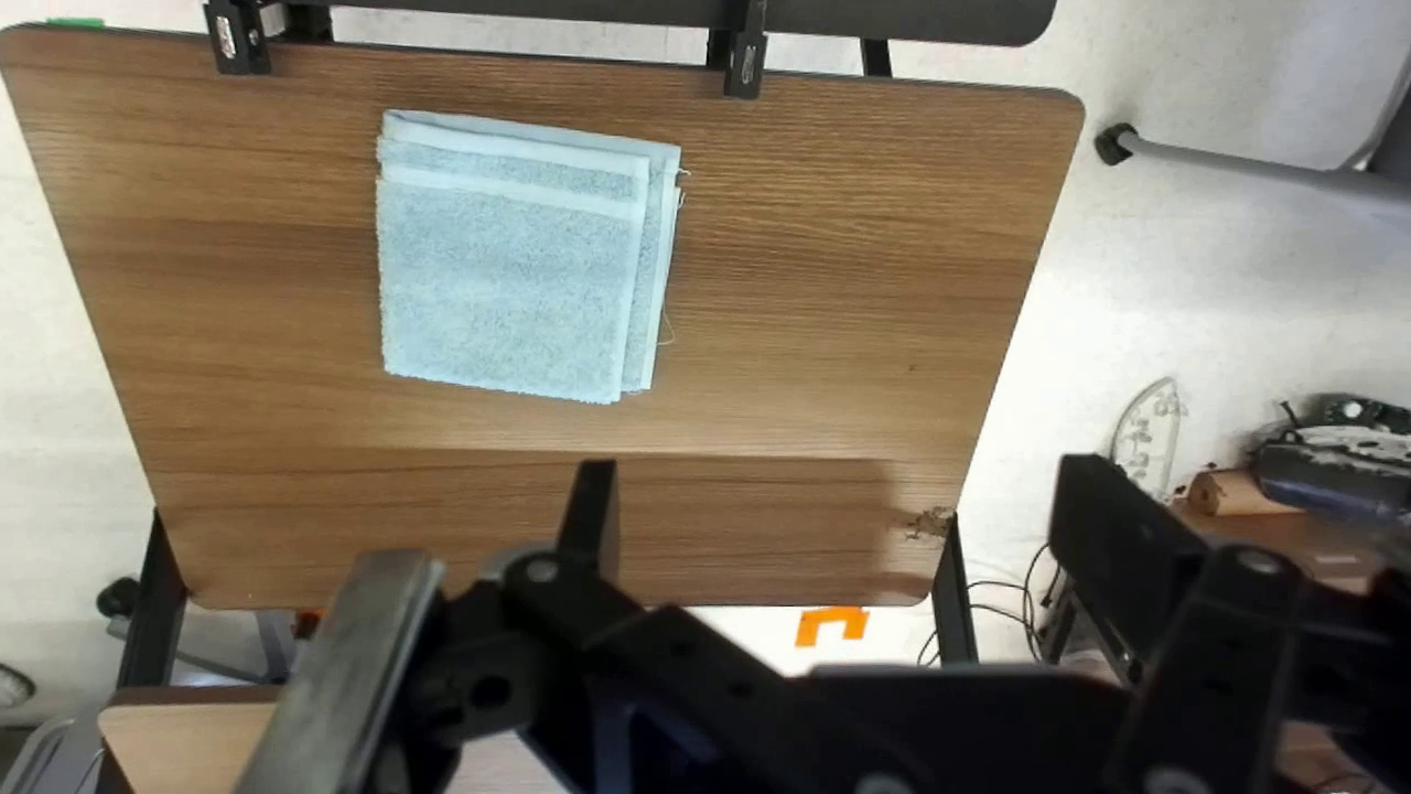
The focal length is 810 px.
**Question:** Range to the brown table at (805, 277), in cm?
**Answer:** About 53.1 cm from the camera.

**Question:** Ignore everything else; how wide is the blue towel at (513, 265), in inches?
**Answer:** 6.9 in wide.

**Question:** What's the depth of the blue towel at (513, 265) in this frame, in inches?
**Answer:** It's roughly 19.5 in from the lens.

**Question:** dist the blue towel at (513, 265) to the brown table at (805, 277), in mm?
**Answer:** My estimate is 187 mm.

